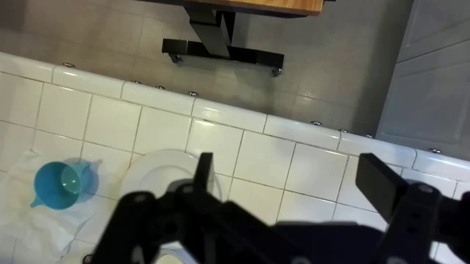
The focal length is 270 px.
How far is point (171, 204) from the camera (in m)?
0.11
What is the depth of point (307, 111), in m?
1.49
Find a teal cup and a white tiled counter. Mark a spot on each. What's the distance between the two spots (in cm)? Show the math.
Teal cup: pixel (55, 183), depth ≈ 56.9 cm
White tiled counter: pixel (113, 121), depth ≈ 57.9 cm
Difference across the image ≈ 17.7 cm
Depth difference = 57.9 - 56.9 = 1.0 cm
Total distance = √(difference across the image² + depth difference²) = √(17.7² + 1.0²) = 17.7 cm
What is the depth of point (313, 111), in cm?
148.2
